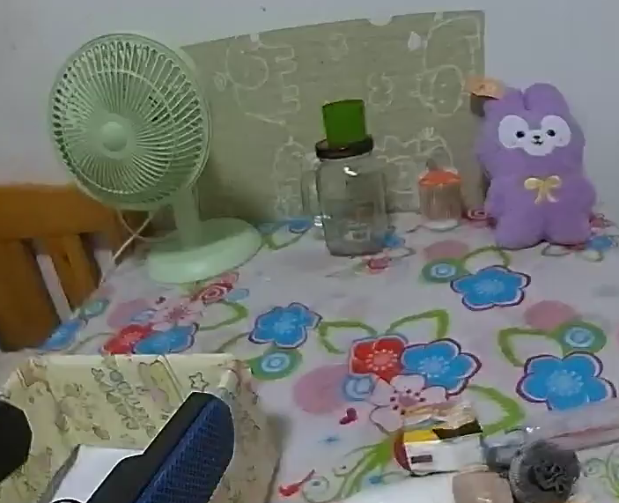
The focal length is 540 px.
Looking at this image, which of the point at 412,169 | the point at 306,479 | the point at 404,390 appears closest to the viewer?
the point at 306,479

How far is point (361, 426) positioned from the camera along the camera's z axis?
16.07 inches

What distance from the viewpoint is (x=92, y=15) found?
0.777 metres

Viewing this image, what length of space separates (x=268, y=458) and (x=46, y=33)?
800 mm

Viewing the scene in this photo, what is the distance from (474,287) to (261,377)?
0.244 metres

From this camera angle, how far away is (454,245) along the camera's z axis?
0.658 m

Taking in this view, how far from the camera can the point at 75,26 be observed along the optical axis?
79.1cm

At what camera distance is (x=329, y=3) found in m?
0.694

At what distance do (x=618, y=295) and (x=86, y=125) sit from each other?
616 millimetres

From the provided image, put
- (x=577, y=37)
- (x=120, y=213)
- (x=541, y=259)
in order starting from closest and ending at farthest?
1. (x=541, y=259)
2. (x=577, y=37)
3. (x=120, y=213)

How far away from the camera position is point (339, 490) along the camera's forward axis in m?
0.354

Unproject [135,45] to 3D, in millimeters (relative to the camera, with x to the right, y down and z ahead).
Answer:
(-205, -221, 555)

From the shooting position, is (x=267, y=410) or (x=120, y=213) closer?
(x=267, y=410)

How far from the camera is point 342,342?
1.699 ft

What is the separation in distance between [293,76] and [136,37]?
0.264m

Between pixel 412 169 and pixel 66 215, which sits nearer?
pixel 412 169

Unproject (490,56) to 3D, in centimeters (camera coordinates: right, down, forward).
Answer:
(23.6, -26.6, 67.3)

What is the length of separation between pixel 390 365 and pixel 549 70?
0.470 m

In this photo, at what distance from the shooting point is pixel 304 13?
709 millimetres

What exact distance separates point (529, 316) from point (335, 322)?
0.638ft

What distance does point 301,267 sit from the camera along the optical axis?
68.2cm

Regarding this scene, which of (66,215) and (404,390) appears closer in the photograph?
(404,390)

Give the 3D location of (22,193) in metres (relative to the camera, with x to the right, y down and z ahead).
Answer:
(-0.544, -0.101, 0.908)
